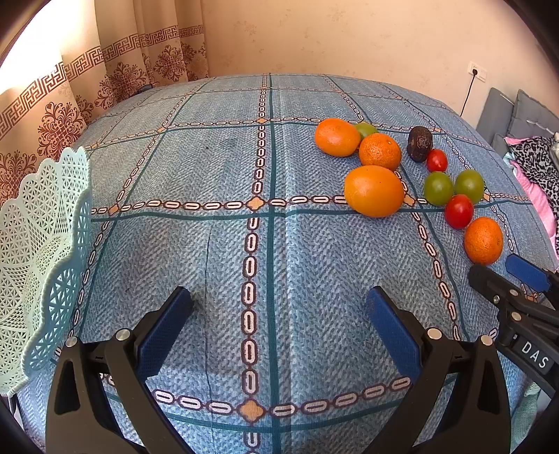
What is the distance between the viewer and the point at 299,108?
0.805 feet

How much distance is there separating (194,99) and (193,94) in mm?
31

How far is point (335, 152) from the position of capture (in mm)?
178

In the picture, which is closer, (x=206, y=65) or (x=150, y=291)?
(x=150, y=291)

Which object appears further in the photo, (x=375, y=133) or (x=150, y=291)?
(x=375, y=133)

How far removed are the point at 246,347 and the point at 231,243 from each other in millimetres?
64

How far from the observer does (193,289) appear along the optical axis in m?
0.11

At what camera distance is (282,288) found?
0.380ft

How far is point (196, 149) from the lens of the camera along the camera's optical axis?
0.631ft

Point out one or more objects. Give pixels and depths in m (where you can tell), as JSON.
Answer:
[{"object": "pale green lattice basket", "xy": [38, 251]}, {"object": "smooth orange", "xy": [374, 190], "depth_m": 0.126}, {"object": "patterned curtain", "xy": [115, 70]}]

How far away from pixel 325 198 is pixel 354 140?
66 millimetres

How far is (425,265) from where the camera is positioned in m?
0.12

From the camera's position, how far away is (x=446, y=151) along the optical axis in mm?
203

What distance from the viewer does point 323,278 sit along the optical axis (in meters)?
0.12

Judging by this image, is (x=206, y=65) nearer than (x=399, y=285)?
No

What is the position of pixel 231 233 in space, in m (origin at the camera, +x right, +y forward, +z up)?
(-0.029, 0.137, -0.003)

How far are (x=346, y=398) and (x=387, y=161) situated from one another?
0.17 metres

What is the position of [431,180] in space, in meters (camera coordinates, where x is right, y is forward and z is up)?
(0.129, 0.143, 0.040)
